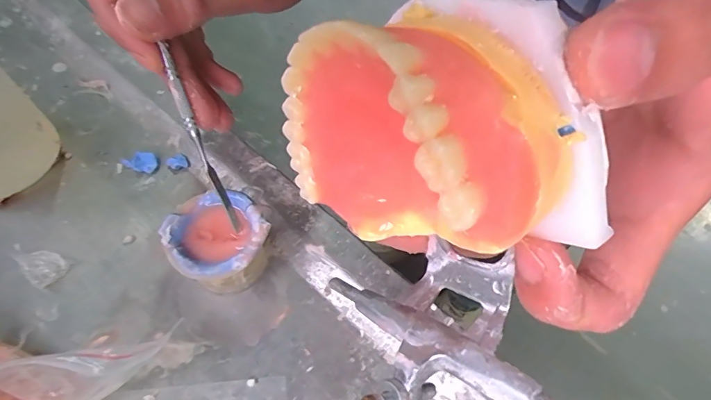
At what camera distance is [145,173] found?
249 mm

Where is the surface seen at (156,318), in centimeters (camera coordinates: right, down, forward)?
(-10.1, 6.0, 21.2)

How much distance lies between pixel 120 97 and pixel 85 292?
13.1 centimetres

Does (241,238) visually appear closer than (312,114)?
No

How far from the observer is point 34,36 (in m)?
0.308

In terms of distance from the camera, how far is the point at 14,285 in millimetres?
214

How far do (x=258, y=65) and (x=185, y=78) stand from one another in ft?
1.015

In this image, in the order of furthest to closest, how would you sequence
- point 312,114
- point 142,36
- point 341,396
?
point 341,396 > point 142,36 > point 312,114

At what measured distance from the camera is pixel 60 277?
0.218m

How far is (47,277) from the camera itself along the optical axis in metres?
0.216

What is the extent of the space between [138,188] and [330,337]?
14.2 cm

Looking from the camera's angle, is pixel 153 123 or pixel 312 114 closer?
pixel 312 114

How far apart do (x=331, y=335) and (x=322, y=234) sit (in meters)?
0.053

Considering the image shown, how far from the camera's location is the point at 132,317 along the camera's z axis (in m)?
0.211

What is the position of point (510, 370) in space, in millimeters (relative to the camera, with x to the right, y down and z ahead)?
(39, 43, 104)

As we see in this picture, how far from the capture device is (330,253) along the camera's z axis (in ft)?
0.736

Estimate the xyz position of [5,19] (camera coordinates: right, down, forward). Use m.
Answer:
(-0.260, -0.134, 0.310)

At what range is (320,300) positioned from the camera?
218mm

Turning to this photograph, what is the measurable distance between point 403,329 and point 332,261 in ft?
0.321

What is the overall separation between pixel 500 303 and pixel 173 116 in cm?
23.2

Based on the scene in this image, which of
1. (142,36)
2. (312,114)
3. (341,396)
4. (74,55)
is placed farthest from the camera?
(74,55)

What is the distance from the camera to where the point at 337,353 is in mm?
207

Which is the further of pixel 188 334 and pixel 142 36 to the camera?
pixel 188 334
